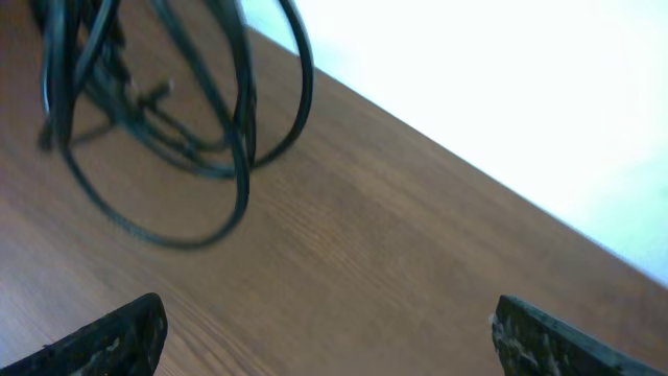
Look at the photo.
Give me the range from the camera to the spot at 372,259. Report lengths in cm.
roughly 41 centimeters

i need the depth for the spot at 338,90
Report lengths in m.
roughly 0.55 meters

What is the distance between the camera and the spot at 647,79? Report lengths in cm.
roughly 31 centimeters

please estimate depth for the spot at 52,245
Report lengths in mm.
roughly 366 millimeters

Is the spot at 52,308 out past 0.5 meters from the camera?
no

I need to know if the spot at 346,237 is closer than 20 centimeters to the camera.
no

